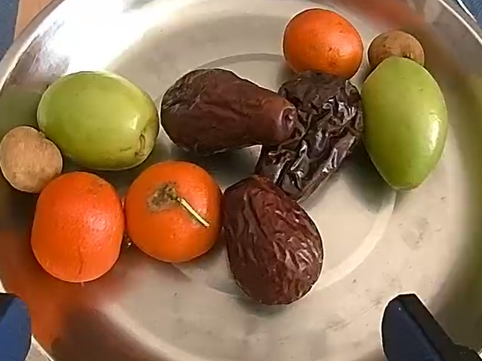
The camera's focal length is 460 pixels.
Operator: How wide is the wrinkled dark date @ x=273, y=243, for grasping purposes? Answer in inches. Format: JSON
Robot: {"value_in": 1.2}
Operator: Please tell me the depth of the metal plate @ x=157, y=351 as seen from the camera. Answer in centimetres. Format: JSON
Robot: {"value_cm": 15.9}
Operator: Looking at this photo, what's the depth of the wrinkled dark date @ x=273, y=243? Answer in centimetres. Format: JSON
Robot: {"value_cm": 14.4}
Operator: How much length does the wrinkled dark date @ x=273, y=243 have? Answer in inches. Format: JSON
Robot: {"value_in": 1.7}
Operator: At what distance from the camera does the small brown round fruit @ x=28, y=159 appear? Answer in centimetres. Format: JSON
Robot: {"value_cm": 16.2}
